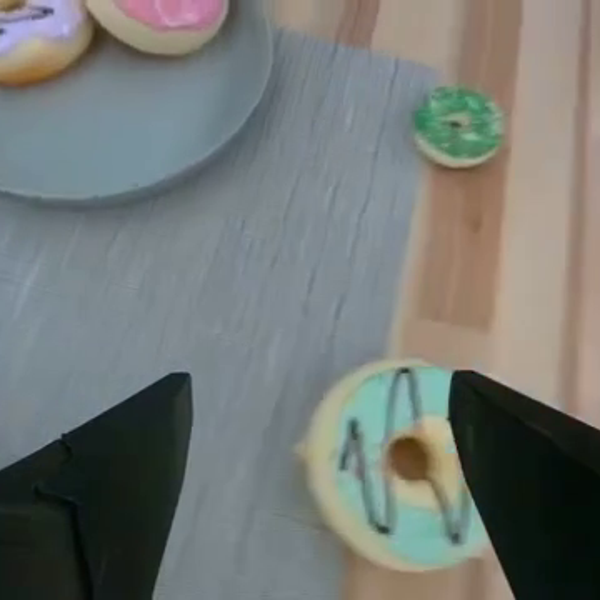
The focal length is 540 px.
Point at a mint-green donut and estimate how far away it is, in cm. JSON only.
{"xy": [459, 125], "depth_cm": 28.0}
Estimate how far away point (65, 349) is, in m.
0.242
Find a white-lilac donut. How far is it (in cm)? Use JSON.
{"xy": [14, 40], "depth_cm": 26.7}
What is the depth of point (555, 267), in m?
0.273
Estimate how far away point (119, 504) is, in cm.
7.1
